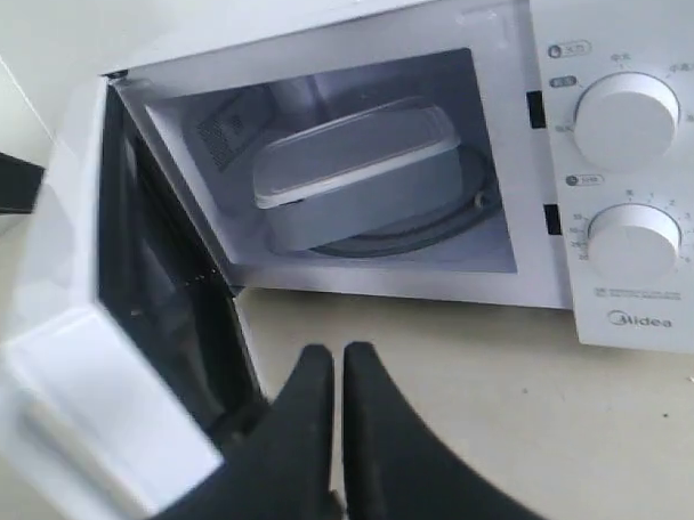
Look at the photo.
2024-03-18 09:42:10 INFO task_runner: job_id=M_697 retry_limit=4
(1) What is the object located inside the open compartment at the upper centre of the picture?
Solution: A lidded food container
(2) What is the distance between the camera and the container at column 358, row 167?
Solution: about 460 millimetres
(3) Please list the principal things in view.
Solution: Microwave oven, lidded container, two dials, black gripper fingers
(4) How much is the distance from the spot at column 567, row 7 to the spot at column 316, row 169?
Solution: about 264 millimetres
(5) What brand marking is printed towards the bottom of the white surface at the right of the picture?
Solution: The marking is the brand name "Midea" with a logo.
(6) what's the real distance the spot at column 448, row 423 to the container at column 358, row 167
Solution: about 208 millimetres
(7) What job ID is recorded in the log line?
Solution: M_697
